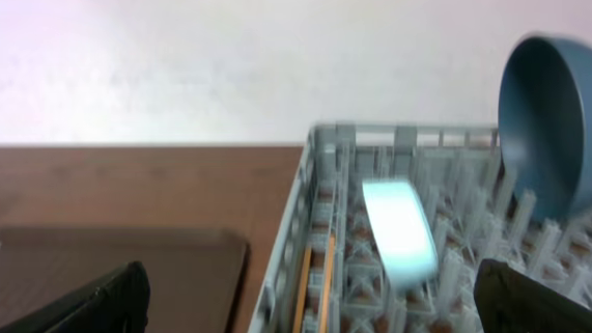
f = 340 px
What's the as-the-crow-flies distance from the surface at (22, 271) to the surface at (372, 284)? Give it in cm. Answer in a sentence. The direct distance between the surface at (22, 271) and the surface at (372, 284) works out to 44.2 centimetres.
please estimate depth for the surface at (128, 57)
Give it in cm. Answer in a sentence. The range from the camera to the surface at (128, 57) is 62.7 centimetres.
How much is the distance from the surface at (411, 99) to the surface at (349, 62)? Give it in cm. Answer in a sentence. The vector from the surface at (411, 99) to the surface at (349, 62) has a length of 13.3 centimetres.
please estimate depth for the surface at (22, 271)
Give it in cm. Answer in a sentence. By my estimate, the surface at (22, 271) is 43.8 centimetres from the camera.
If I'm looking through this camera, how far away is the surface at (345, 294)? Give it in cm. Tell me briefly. The camera depth at the surface at (345, 294) is 35.9 centimetres.
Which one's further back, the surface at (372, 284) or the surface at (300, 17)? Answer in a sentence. As for the surface at (372, 284) and the surface at (300, 17), the farther away is the surface at (300, 17).
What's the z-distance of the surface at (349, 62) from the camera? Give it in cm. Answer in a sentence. Looking through the camera, the surface at (349, 62) is about 59.2 centimetres away.
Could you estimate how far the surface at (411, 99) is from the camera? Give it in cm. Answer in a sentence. By my estimate, the surface at (411, 99) is 61.4 centimetres from the camera.
